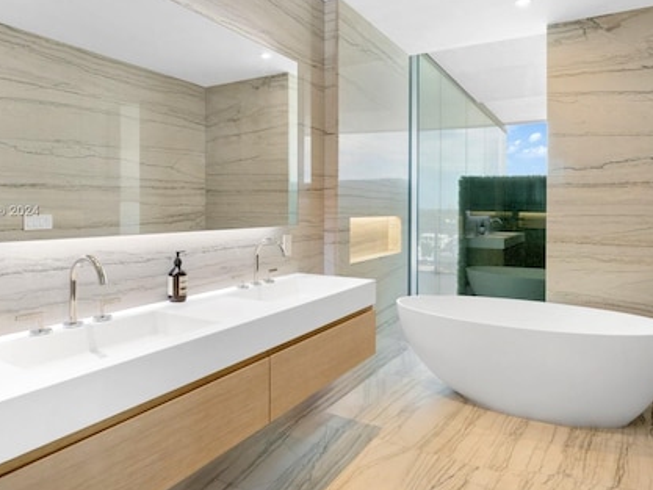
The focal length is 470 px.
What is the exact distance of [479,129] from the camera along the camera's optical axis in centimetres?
402

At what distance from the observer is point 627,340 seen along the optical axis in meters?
2.39

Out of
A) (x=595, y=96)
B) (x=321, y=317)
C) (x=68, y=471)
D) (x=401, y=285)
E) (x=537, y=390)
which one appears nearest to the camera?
(x=68, y=471)

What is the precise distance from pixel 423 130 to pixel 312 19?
1655mm

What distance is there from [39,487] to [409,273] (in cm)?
338

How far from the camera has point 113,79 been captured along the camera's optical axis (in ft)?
5.89

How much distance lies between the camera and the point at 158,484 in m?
1.42

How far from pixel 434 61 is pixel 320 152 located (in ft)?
5.84

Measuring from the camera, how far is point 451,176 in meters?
4.15

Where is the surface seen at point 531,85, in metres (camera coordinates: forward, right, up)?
(3.83, 1.75, 1.36)

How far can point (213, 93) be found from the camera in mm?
2214

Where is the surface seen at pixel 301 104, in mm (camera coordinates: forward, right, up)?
(2825, -151, 874)

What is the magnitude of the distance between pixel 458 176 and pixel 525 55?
1127 millimetres

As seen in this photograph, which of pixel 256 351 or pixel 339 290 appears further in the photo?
pixel 339 290

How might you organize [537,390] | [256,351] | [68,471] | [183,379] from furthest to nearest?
[537,390] > [256,351] > [183,379] > [68,471]

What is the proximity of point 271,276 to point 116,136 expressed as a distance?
1.20 meters

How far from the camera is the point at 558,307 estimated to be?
130 inches

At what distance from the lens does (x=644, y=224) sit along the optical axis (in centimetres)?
309

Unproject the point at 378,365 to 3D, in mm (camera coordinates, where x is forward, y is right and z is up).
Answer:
(3616, 399, -907)

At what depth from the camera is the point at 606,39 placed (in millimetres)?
3095

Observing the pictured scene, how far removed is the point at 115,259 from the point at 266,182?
95 cm

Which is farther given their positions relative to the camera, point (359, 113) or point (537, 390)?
point (359, 113)

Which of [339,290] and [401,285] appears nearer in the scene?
[339,290]
